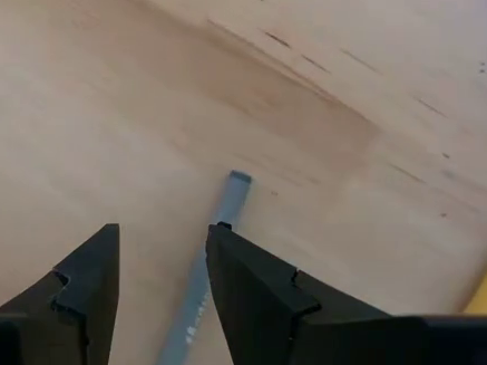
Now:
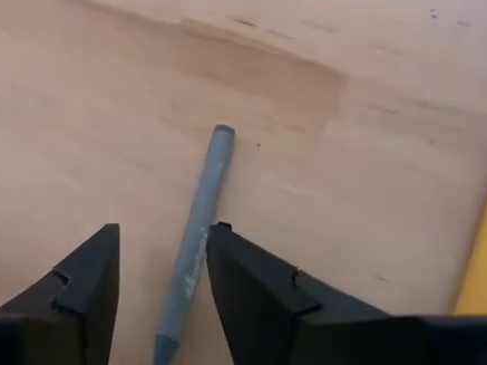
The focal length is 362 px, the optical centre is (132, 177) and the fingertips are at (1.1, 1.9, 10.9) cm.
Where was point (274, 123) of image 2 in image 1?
[293, 171]
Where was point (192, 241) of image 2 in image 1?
[196, 290]
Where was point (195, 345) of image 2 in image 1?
out of view
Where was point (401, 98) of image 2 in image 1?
[427, 164]
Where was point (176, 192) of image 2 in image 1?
[183, 230]
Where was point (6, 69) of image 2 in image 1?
out of view
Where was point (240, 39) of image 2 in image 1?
[269, 61]
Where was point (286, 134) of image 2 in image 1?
[304, 186]
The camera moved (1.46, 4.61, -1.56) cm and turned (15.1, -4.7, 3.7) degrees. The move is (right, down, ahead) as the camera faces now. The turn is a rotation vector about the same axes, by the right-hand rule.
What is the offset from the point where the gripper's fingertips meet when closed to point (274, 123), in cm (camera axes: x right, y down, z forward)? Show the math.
Match in image 1: (293, 171)
Lens distortion: small
Without the rotation = (293, 171) rotated by (-15.1, 4.7, -3.7) degrees = (338, 258)
Parallax in y = 258 - 123 = 135 px
Pixels from centre = 258 - 177 = 81 px
Depth = (focal length * move down - pixels from centre * move ahead) / parallax = (362 * 4.61 - 81 * (-1.56)) / 135 = (1668.82 - (-126.36)) / 135 = 1795.18 / 135 = 13.3 cm
Right of the camera = (x - centre x) * depth / focal length = (274 - 132) * 13.3 / 362 = 5.2 cm
Down from the camera = (y - centre y) * depth / focal length = (123 - 177) * 13.3 / 362 = -2.0 cm
From the fingertips = (right, down, depth) - fingertips = (5.2, -2.0, 13.3) - (1.1, 1.9, 10.9) = (4.1, -3.9, 2.4) cm
Between the fingers? no
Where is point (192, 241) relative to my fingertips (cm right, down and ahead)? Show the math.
Match in image 1: (196, 290)
Lens distortion: small
Without the rotation = (196, 290) rotated by (-15.1, 4.7, -3.7) degrees = (250, 404)
Parallax in y = 404 - 241 = 163 px
Pixels from centre = 404 - 177 = 227 px
Depth = (focal length * move down - pixels from centre * move ahead) / parallax = (362 * 4.61 - 227 * (-1.56)) / 163 = (1668.82 - (-354.12)) / 163 = 2022.94 / 163 = 12.4 cm
Right of the camera = (x - centre x) * depth / focal length = (192 - 132) * 12.4 / 362 = 2.1 cm
Down from the camera = (y - centre y) * depth / focal length = (241 - 177) * 12.4 / 362 = 2.2 cm
From the fingertips = (right, down, depth) - fingertips = (2.1, 2.2, 12.4) - (1.1, 1.9, 10.9) = (1.0, 0.3, 1.5) cm
Between the fingers? maybe
